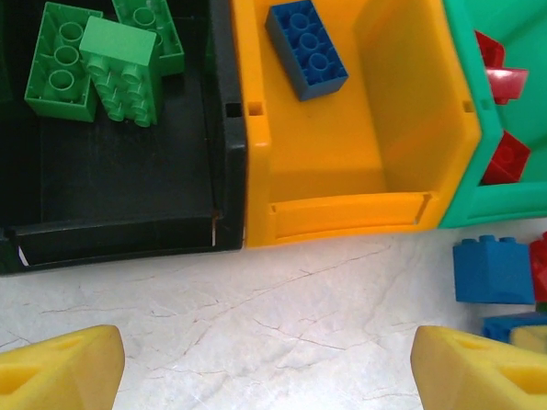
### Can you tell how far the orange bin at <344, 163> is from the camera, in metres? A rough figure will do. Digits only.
0.25

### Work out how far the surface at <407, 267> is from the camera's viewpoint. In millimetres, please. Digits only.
248

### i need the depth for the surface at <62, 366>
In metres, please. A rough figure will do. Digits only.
0.07

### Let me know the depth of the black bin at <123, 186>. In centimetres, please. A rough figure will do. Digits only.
22

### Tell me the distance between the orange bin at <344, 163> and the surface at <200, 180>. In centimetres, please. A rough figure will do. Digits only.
10

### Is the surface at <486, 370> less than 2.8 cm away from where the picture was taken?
No.

